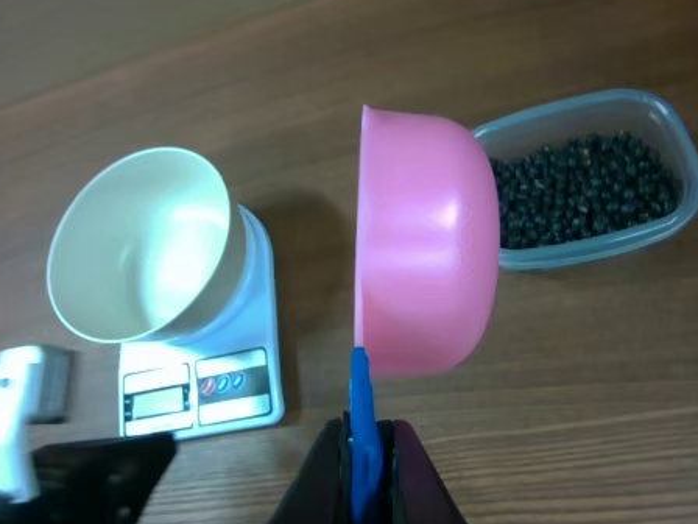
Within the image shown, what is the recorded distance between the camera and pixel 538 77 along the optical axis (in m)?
0.462

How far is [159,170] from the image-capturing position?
1.455 feet

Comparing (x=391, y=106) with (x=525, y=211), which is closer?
(x=525, y=211)

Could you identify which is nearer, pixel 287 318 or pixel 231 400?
pixel 231 400

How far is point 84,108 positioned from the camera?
650mm

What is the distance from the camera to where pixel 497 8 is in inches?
19.86

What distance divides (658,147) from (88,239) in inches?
18.16

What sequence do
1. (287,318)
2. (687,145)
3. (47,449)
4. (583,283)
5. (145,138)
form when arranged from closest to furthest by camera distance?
(47,449), (687,145), (583,283), (287,318), (145,138)

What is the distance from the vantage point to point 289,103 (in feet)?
1.791

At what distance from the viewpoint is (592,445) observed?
13.55 inches

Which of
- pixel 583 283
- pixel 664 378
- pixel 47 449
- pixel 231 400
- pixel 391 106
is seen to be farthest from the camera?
pixel 391 106

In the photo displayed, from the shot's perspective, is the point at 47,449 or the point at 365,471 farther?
the point at 47,449

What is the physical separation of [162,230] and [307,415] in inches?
8.56

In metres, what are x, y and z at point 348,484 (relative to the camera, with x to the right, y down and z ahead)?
(0.000, 0.032, 0.073)

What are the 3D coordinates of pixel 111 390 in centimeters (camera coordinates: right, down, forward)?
(-22.3, 12.1, 48.2)

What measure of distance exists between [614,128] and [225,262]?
1.013 ft

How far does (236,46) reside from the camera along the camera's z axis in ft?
1.982

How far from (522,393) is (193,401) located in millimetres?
268

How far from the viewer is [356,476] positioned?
76 mm

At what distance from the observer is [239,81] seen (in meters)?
0.580

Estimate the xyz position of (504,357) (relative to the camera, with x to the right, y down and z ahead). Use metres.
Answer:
(0.119, 0.074, 0.384)

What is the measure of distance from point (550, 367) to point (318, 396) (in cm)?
18.4

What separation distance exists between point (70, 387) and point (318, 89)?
38.1 centimetres
